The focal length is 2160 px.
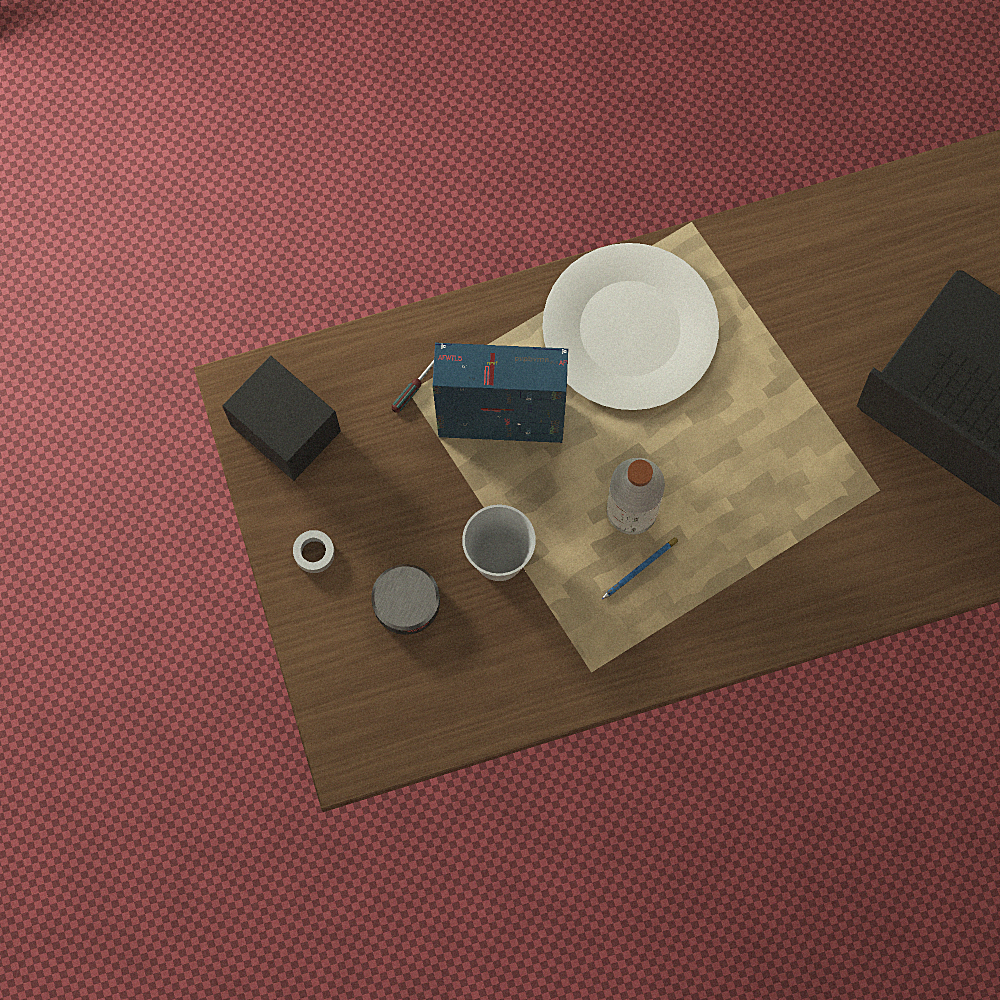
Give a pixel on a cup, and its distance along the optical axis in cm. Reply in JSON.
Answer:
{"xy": [498, 541], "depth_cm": 274.0}

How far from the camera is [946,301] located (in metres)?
2.811

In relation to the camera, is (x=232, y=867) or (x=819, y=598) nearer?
(x=819, y=598)

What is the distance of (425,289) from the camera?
355.3 centimetres

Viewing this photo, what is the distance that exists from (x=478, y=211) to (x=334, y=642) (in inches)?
43.63

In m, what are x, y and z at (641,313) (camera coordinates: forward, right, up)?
(2.817, 0.185, 0.243)

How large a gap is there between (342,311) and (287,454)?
89.8 cm

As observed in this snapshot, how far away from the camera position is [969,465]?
2659 mm

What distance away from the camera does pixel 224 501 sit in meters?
3.463

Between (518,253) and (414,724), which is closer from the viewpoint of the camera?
(414,724)

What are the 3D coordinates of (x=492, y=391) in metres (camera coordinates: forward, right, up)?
(2.580, -0.009, 0.130)

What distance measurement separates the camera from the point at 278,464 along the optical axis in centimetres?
274.8

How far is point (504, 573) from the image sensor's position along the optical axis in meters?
2.641

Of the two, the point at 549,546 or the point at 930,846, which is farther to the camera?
the point at 930,846

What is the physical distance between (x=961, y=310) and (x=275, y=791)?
1294 mm

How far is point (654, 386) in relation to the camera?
9.136ft

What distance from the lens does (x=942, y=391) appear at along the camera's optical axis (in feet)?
9.119

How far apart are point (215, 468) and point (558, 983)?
0.977 m
